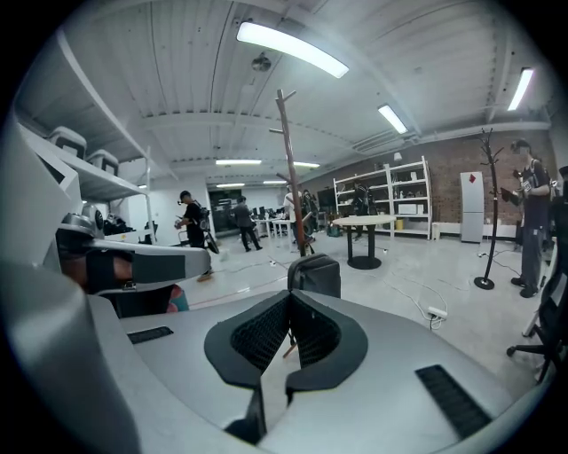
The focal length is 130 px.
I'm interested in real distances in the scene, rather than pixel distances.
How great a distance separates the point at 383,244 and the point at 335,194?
8.445ft

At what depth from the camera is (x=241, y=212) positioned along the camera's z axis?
3.279 metres

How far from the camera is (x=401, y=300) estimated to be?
0.999m

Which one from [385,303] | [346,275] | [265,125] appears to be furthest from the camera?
[265,125]

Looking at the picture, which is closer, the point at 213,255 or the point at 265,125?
the point at 265,125

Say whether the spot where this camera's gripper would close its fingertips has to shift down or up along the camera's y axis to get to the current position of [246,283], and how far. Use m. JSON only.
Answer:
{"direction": "down", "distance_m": 0.788}

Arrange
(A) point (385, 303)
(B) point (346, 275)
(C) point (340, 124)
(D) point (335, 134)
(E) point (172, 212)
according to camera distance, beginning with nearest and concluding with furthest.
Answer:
(A) point (385, 303)
(B) point (346, 275)
(C) point (340, 124)
(D) point (335, 134)
(E) point (172, 212)

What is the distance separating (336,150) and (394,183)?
6.499 ft

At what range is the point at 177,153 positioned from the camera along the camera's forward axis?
251.8 centimetres

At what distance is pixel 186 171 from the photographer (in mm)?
3592

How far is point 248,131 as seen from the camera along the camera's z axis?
2451 millimetres

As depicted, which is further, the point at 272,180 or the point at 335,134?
the point at 272,180

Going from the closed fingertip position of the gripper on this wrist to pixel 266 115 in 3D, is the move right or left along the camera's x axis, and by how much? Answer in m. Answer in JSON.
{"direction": "left", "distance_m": 0.440}

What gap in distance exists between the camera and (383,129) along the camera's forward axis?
2493 millimetres

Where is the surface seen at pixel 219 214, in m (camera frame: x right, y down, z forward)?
(-2.915, -0.505, 5.093)

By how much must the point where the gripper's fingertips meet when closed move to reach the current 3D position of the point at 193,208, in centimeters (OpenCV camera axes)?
(-143.5, -31.6, 162.2)

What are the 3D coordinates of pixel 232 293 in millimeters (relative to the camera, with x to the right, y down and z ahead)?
(-759, 891, 1568)

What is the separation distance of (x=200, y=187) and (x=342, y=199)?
5063 millimetres

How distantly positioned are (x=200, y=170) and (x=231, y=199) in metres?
1.739

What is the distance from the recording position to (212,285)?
5.903 ft

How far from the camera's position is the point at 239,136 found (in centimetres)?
252.7

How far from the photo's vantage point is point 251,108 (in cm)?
179.3

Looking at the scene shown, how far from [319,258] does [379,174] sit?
390.2 cm

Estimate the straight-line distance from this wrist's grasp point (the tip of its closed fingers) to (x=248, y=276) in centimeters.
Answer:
219.7

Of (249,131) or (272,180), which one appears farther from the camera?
(272,180)

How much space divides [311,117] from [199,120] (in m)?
2.051

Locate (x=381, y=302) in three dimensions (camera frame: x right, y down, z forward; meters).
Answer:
(0.893, 0.755, 1.061)
